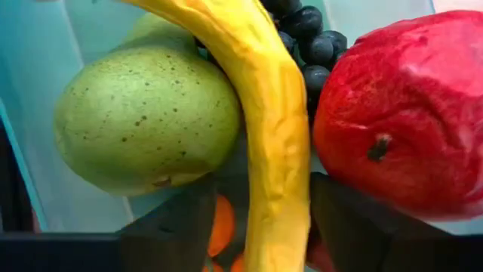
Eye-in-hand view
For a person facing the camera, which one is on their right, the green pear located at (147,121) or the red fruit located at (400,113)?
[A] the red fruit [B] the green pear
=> B
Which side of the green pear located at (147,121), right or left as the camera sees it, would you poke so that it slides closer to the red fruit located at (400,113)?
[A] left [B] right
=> A
